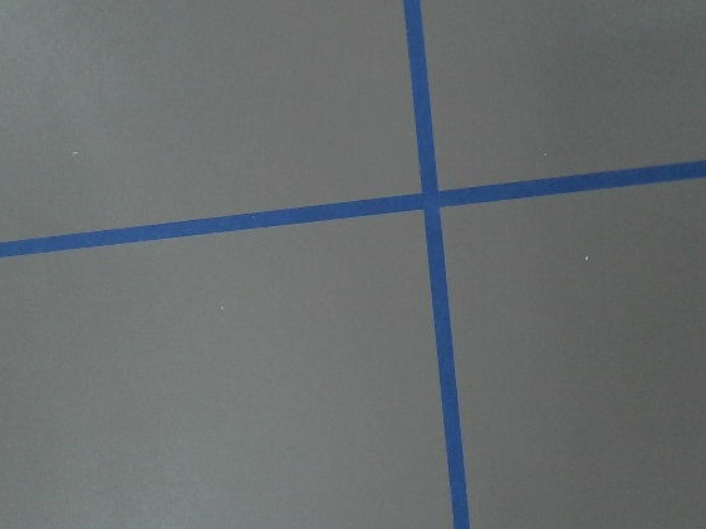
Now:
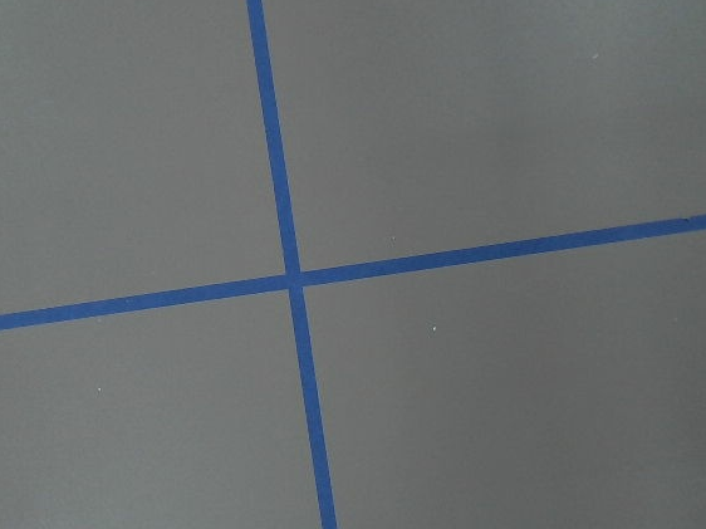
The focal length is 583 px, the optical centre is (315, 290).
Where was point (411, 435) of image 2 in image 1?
[552, 374]
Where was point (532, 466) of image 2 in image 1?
[689, 417]
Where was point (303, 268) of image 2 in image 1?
[441, 187]
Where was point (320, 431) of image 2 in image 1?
[451, 364]
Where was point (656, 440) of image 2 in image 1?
out of view
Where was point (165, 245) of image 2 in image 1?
[293, 159]
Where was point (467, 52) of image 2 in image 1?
out of view
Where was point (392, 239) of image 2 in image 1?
[544, 156]
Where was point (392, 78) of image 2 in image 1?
out of view
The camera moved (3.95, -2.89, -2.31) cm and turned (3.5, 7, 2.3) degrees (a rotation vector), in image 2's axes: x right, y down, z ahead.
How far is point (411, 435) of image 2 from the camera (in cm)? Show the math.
In image 1: (552, 374)
Lens distortion: small
Without the rotation = (552, 374) rotated by (-3.5, -7, -2.3) degrees = (478, 399)
Disparity in x = 478 - 411 = 67 px
Pixels from centre = 478 - 315 = 163 px
Depth = (focal length * move right - pixels from centre * move ahead) / disparity = (583 * 3.95 - 163 * (-2.31)) / 67 = (2302.85 - (-376.53)) / 67 = 2679.38 / 67 = 40.0 cm
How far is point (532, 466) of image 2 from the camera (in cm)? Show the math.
In image 1: (689, 417)
Lens distortion: small
Without the rotation = (689, 417) rotated by (-3.5, -7, -2.3) degrees = (605, 432)
Disparity in x = 605 - 532 = 73 px
Pixels from centre = 605 - 315 = 290 px
Depth = (focal length * move right - pixels from centre * move ahead) / disparity = (583 * 3.95 - 290 * (-2.31)) / 73 = (2302.85 - (-669.9)) / 73 = 2972.75 / 73 = 40.7 cm
